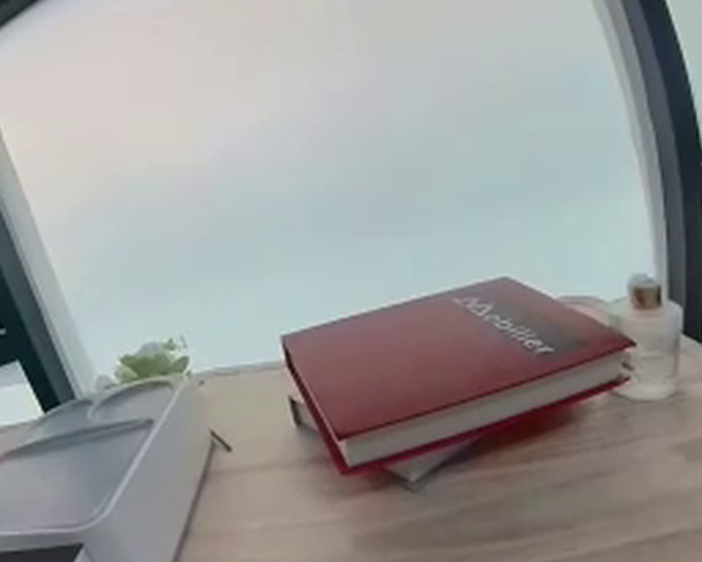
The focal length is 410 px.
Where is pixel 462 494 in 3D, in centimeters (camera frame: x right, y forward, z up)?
(8.4, 26.9, -14.1)

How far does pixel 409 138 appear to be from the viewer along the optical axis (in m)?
0.935

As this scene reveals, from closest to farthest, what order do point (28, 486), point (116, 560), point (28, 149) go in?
1. point (116, 560)
2. point (28, 486)
3. point (28, 149)

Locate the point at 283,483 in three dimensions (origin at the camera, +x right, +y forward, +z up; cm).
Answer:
(-4.9, 31.3, -16.6)

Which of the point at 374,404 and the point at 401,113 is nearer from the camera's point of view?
the point at 374,404

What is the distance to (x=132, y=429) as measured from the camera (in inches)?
11.31

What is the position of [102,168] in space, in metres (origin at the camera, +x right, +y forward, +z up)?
(-0.562, 0.896, 0.302)

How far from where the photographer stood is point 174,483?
0.878 ft

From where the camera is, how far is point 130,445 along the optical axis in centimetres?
26.1

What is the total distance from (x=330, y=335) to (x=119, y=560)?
259 millimetres

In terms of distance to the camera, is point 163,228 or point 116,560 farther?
point 163,228

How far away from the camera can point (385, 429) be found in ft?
0.831

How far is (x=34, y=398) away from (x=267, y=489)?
1037 mm

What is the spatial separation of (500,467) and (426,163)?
0.757 m

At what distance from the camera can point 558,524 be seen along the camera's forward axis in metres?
0.226

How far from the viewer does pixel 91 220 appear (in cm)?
91.1

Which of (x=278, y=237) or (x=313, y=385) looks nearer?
(x=313, y=385)

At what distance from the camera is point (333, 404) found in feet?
0.907

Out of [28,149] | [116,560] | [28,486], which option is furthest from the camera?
[28,149]

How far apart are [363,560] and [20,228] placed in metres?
1.131

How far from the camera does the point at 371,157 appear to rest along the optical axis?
937 mm

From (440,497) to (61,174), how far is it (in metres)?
1.073

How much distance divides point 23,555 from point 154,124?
0.925m
